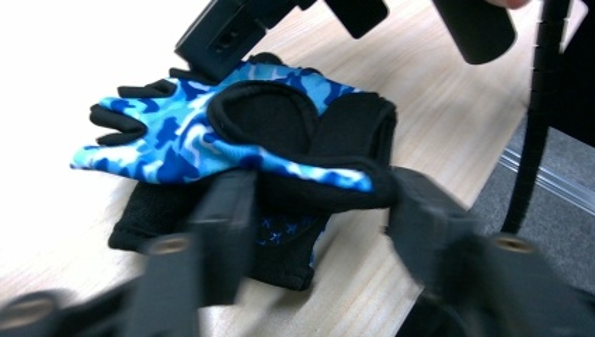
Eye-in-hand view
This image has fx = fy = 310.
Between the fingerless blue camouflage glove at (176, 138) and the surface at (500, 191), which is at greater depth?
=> surface at (500, 191)
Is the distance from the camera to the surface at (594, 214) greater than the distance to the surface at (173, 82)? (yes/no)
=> Yes.
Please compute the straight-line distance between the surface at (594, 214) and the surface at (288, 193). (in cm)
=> 130.9
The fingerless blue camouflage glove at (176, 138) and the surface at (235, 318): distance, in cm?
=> 6.4
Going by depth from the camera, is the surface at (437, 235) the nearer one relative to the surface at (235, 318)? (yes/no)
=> Yes.
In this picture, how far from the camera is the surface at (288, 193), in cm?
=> 8.7
